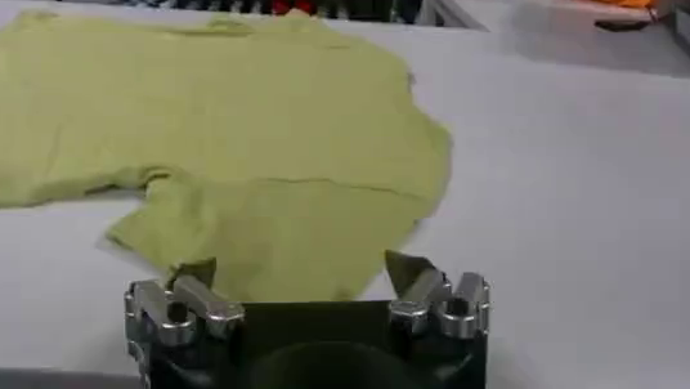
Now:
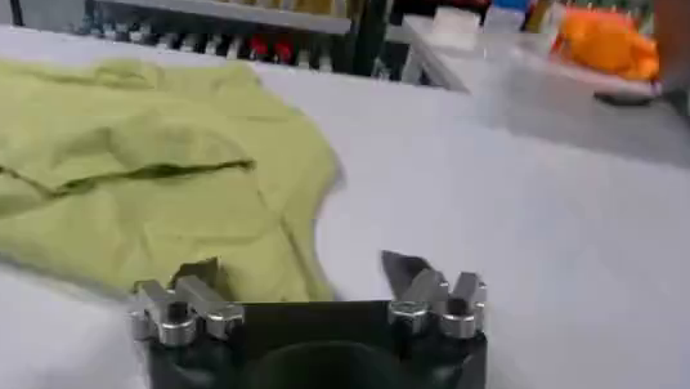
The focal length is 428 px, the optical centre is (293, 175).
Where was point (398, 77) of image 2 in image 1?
[415, 23]
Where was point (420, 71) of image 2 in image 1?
[435, 16]
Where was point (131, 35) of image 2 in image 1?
[160, 5]
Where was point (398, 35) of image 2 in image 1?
out of view
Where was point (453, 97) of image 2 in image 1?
[473, 34]
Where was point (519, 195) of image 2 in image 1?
[534, 100]
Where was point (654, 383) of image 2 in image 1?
[627, 197]
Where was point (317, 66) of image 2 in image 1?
[335, 21]
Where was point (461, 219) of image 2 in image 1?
[493, 117]
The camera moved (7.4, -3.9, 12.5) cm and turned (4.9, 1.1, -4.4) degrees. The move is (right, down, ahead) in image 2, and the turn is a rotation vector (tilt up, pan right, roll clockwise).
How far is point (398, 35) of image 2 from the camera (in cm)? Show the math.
In image 1: out of view, so can't triangulate
Depth by eye ≈ 123.8 cm
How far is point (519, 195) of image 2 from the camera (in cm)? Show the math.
In image 1: (534, 100)
Lens distortion: small
Without the rotation = (534, 100) rotated by (-4.9, -1.1, 4.4) degrees = (525, 156)
Parallax in y = 156 − 195 = -39 px
Pixels from centre = 156 − 175 = -19 px
Depth = (focal length × move down − pixels from centre × move ahead) / parallax = (428 × (-3.9) − (-19) × 12.5) / (-39) = (-1669.2 − (-237.5)) / (-39) = -1431.7 / (-39) = 36.7 cm
